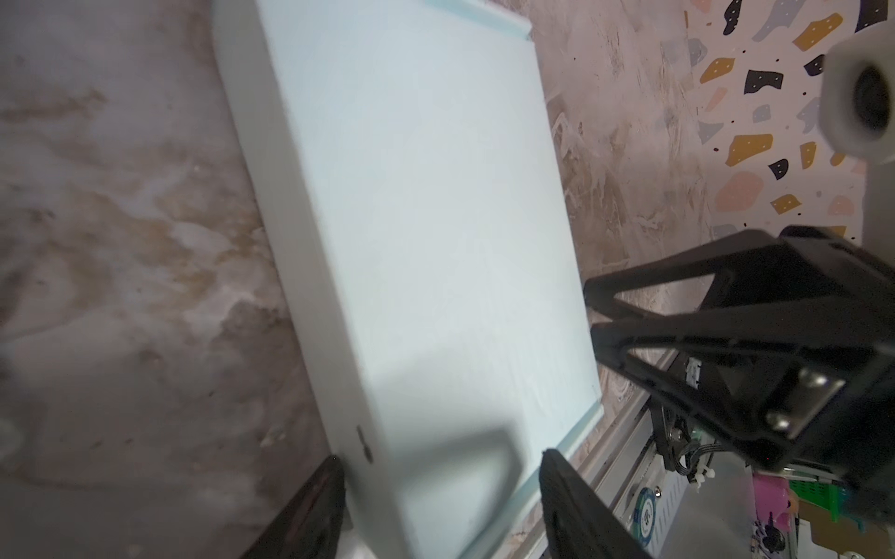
Compute the x-y correction (gripper frame, no approach) needed to point the gripper at the box at 411,217. No need to be exact. Spell it out.
Answer: one centimetre to the left, seven centimetres up
Teleop check — nudging the hand 3.3 centimetres forward, would it still be short of the box at 411,217? Answer yes or no.
Answer: no
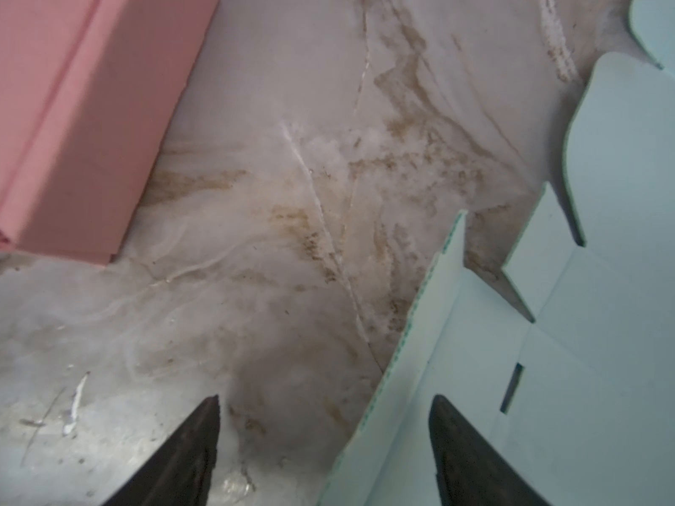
Compute the x-y correction (gripper frame, no approach) needed to point the gripper at the flat light blue box sheet at 628,307. No need to be exact. Spell it out.
Answer: fourteen centimetres to the right, one centimetre up
Teleop check — nudging the hand 9 centimetres forward, would it still be short of the flat light blue box sheet at 628,307? Answer yes or no.
Answer: no
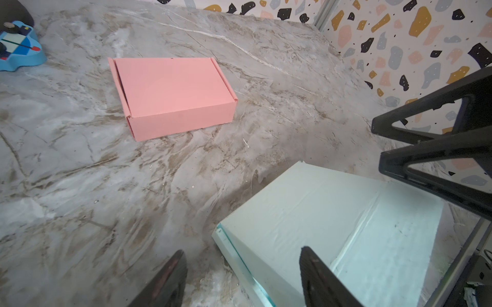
Compute the x-y correction (gripper frame, no approach) needed to point the gripper at the closed pink box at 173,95. No need to be exact. Spell it out.
Answer: nine centimetres to the left, six centimetres up
Teleop check — nudging the hand 40 centimetres forward, would it still be short of the closed pink box? Answer yes or no.
Answer: no
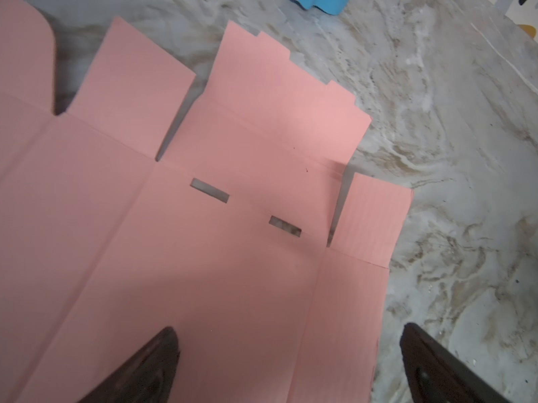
Compute the x-y correction (gripper frame, no approach) needed to point the gripper at the pink box blank at 215,261. No need to be exact. Spell it out.
Answer: three centimetres to the left, two centimetres up
Teleop check — nudging the hand 4 centimetres forward, would it still be short of the pink box blank at 215,261? Answer yes or no.
Answer: no
